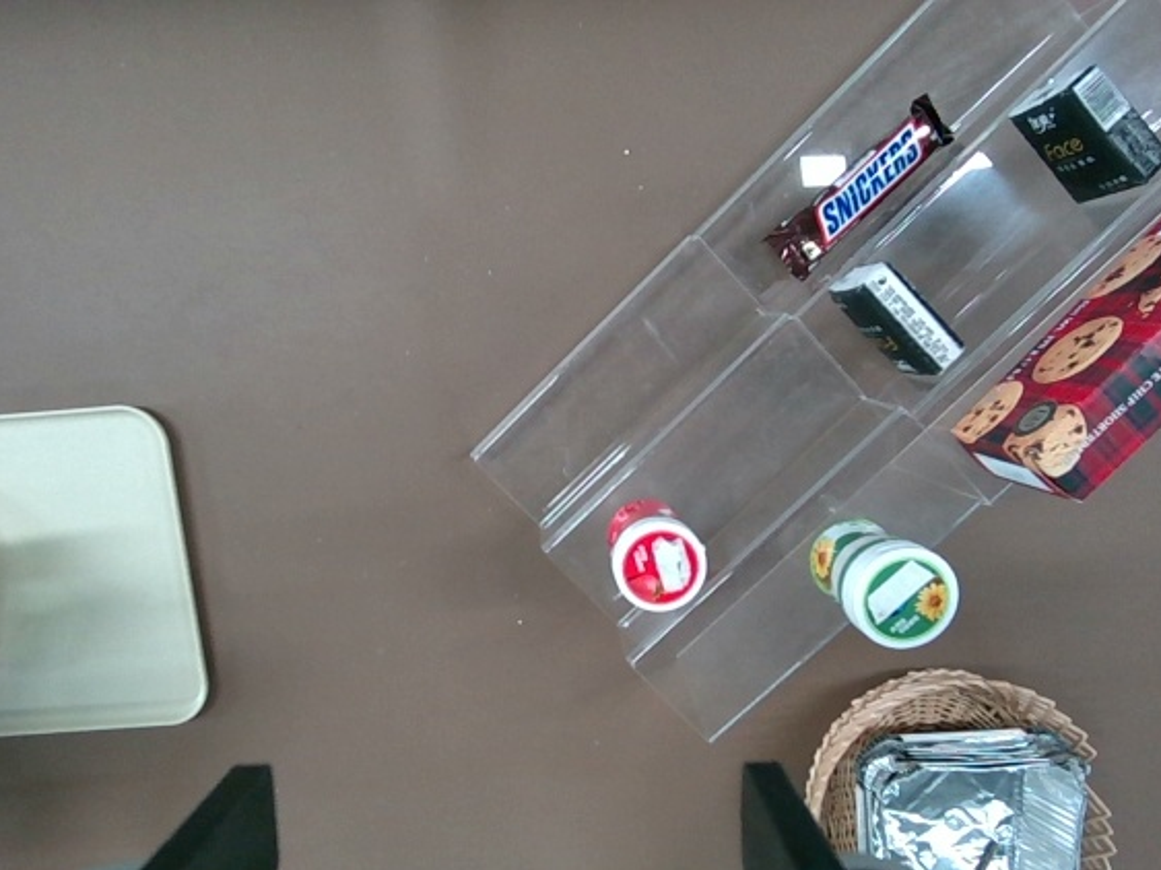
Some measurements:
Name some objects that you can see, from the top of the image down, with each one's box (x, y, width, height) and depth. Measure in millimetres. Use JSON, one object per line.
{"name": "chocolate bar", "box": [765, 95, 188, 185], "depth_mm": 504}
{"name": "chocolate bar", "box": [829, 264, 134, 111], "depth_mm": 454}
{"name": "red white round container", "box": [608, 499, 99, 113], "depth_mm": 425}
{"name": "white green round container", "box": [810, 520, 149, 129], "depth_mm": 386}

